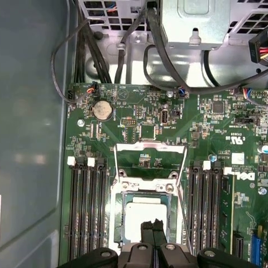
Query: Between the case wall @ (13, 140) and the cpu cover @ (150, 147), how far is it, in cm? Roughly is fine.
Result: Approx. 13 cm
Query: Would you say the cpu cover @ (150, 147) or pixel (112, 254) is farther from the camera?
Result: The cpu cover @ (150, 147)
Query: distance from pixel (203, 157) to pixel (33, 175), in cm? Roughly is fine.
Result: Approx. 16 cm
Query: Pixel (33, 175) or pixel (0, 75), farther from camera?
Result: Pixel (33, 175)
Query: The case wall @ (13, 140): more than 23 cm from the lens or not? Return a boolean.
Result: False
